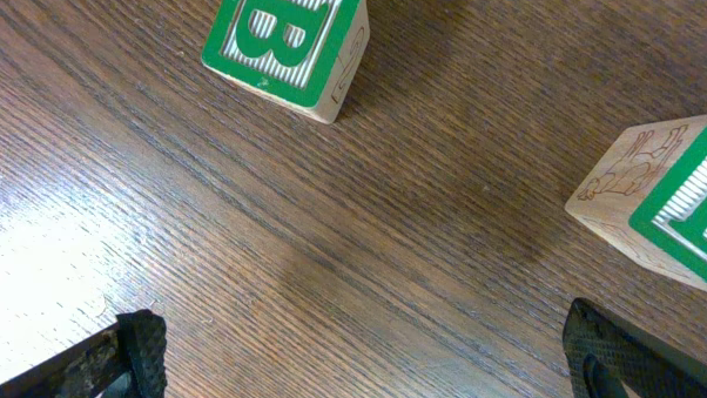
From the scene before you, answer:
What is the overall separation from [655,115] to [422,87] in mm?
70

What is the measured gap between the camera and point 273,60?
92 mm

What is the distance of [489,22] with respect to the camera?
115mm

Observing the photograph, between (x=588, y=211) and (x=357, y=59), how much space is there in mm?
78

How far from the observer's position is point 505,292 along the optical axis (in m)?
0.119

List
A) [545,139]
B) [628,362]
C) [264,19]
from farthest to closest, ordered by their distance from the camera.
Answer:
[545,139]
[264,19]
[628,362]

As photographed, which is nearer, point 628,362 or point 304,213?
point 628,362

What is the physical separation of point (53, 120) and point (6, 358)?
0.286ft

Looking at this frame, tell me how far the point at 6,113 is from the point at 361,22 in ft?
0.415

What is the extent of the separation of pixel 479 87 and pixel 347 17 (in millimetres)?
49

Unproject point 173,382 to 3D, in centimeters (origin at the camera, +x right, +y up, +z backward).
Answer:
(-6.2, -6.3, -13.1)

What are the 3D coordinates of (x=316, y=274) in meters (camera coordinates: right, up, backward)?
(-0.012, -0.024, -0.124)

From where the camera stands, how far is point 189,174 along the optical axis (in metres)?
0.126

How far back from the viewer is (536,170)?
0.116 m

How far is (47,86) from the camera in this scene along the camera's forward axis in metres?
0.128

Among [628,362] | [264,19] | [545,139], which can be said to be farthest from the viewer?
[545,139]

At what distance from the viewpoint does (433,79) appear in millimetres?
118

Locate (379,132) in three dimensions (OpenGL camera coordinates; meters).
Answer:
(0.008, 0.021, -0.120)

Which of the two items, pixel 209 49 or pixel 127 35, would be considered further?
pixel 127 35

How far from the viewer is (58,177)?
13.0 centimetres

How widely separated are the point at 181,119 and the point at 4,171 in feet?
0.221

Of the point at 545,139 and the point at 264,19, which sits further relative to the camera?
the point at 545,139

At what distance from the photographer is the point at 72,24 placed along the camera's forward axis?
0.127 metres
